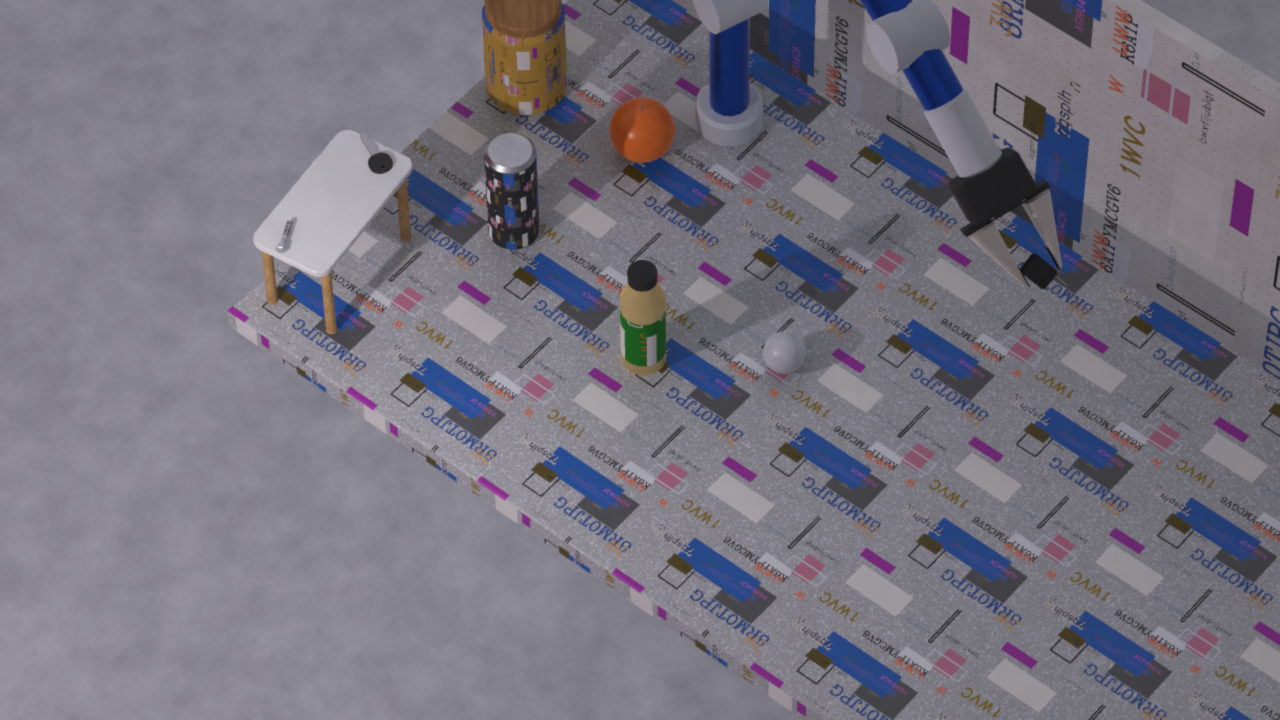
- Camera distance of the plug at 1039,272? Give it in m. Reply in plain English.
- In this image, the depth of the plug at 1039,272 is roughly 4.89 metres.
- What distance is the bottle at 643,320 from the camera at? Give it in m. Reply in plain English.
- From the viewpoint of this photo, the bottle at 643,320 is 5.17 metres away.
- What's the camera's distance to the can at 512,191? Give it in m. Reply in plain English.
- The camera sees the can at 512,191 at a depth of 5.26 metres.
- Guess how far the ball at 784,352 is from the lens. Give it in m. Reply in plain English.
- The range from the camera to the ball at 784,352 is 5.21 metres.
